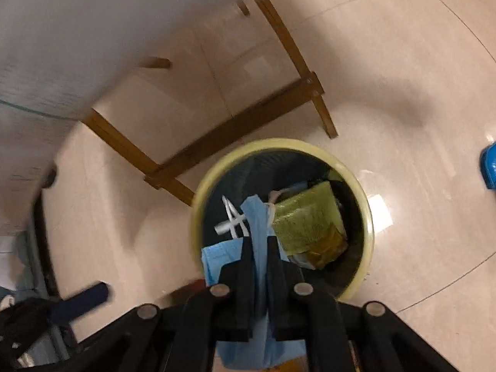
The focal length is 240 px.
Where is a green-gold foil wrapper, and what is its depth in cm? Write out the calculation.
Position in the image: (306, 220)
Opposite edges: (297, 192), (323, 268)
Span in the image = sqrt((323 - 297)**2 + (268 - 192)**2) = 80 px
True span ~ 15.1 cm
Distance from the camera = focal length * true span / span in the image = 240 * 15.1 / 80 = 45.3 cm
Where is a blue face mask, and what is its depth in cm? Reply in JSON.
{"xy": [256, 216], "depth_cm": 13.3}
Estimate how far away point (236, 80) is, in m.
0.62
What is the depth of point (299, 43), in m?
0.56
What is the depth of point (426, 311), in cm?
37.5
